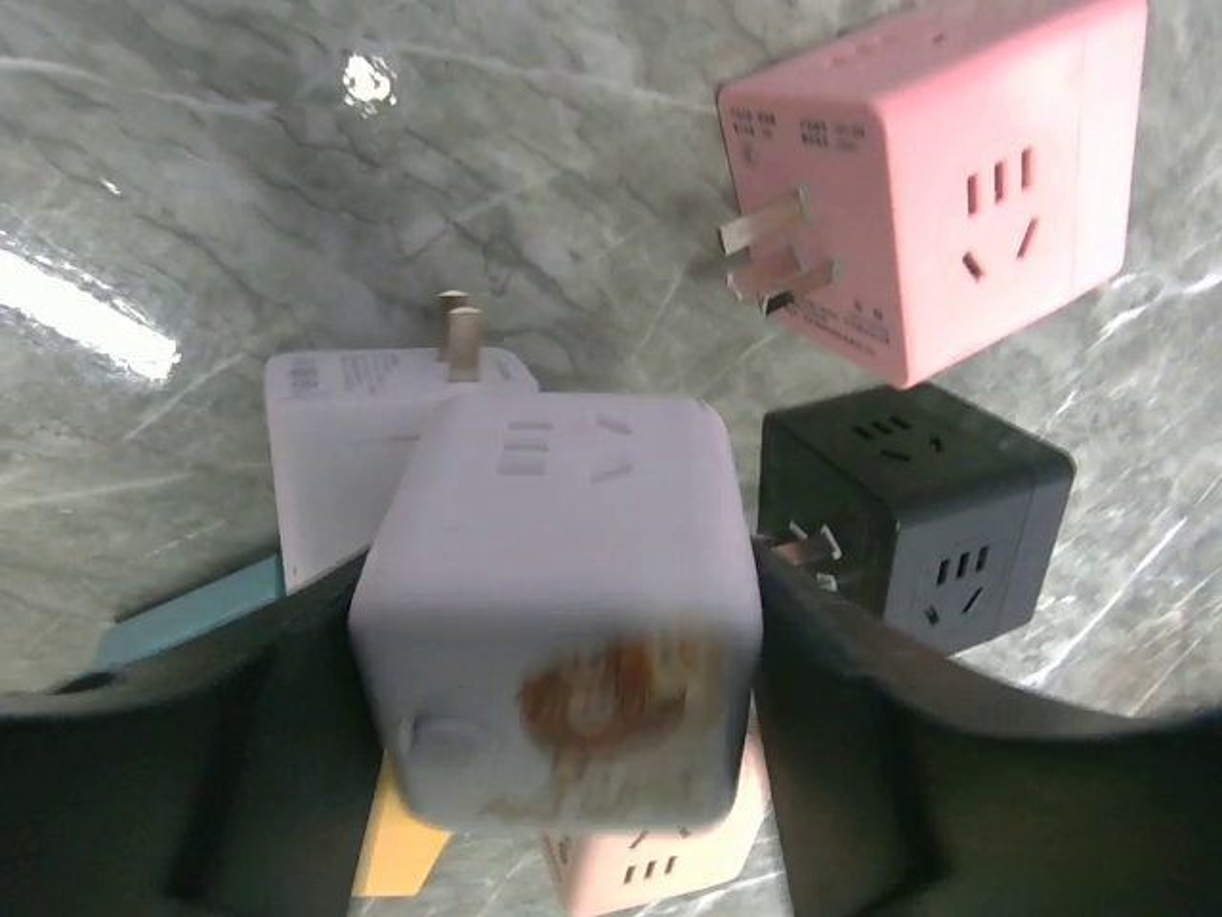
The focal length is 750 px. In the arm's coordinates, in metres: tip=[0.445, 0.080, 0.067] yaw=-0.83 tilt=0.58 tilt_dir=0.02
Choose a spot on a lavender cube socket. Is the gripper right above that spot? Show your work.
Lavender cube socket: at (554, 595)
Spot straight below the gripper: (578, 552)
Gap right in the picture ≈ -0.019 m
Gap up in the picture ≈ 0.023 m (as if seen from straight overhead; perspective puts the point's pixel below the landing spot)
Picture right, in the arm's axes = (cos(yaw), sin(yaw)) = (cos(-0.83), sin(-0.83)) = (0.675, -0.738)
Picture up, in the arm's axes = (-sin(yaw), cos(yaw)) = (0.738, 0.675)
Move = gap right × picture right + gap up × picture up = -0.019 × (0.675, -0.738) + 0.023 × (0.738, 0.675) = (0.004, 0.030) m
Target = tip + move = (0.445, 0.080) + (0.004, 0.030) = (0.449, 0.110) m
Length of the move = √(0.004² + 0.030²) = 0.030 m
Lined up (within 0.02 m)? 0.030 ≥ 0.02, so no
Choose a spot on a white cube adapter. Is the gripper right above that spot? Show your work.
White cube adapter: at (335, 447)
Spot straight below the gripper: (578, 552)
Gap right in the picture ≈ -0.041 m
Gap up in the picture ≈ 0.019 m
Picture right, in the arm's axes = (cos(yaw), sin(yaw)) = (cos(-0.83), sin(-0.83)) = (0.675, -0.738)
Picture up, in the arm's axes = (-sin(yaw), cos(yaw)) = (0.738, 0.675)
Move = gap right × picture right + gap up × picture up = -0.041 × (0.675, -0.738) + 0.019 × (0.738, 0.675) = (-0.014, 0.043) m
Target = tip + move = (0.445, 0.080) + (-0.014, 0.043) = (0.431, 0.123) m
Length of the move = √((-0.014)² + 0.043²) = 0.045 m
Lined up (within 0.02 m)? 0.045 ≥ 0.02, so no
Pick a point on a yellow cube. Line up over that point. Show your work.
Yellow cube: at (409, 851)
Spot straight below the gripper: (578, 552)
Gap right in the picture ≈ -0.040 m
Gap up in the picture ≈ -0.107 m
Picture right, in the arm's axes = (cos(yaw), sin(yaw)) = (cos(-0.83), sin(-0.83)) = (0.675, -0.738)
Picture up, in the arm's axes = (-sin(yaw), cos(yaw)) = (0.738, 0.675)
Move = gap right × picture right + gap up × picture up = -0.040 × (0.675, -0.738) + (-0.107) × (0.738, 0.675) = (-0.106, -0.043) m
Target = tip + move = (0.445, 0.080) + (-0.106, -0.043) = (0.339, 0.037) m
Length of the move = √((-0.106)² + (-0.043)²) = 0.114 m
Lined up before moving (within 0.02 m)? 0.114 ≥ 0.02, so no
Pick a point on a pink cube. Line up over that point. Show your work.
Pink cube: at (955, 182)
Spot straight below the gripper: (578, 552)
Gap right in the picture ≈ 0.070 m
Gap up in the picture ≈ 0.069 m
Picture right, in the arm's axes = (cos(yaw), sin(yaw)) = (cos(-0.83), sin(-0.83)) = (0.675, -0.738)
Picture up, in the arm's axes = (-sin(yaw), cos(yaw)) = (0.738, 0.675)
Move = gap right × picture right + gap up × picture up = 0.070 × (0.675, -0.738) + 0.069 × (0.738, 0.675) = (0.098, -0.005) m
Target = tip + move = (0.445, 0.080) + (0.098, -0.005) = (0.543, 0.075) m
Length of the move = √(0.098² + (-0.005)²) = 0.098 m
Lined up before moving (within 0.02 m)? 0.098 ≥ 0.02, so no
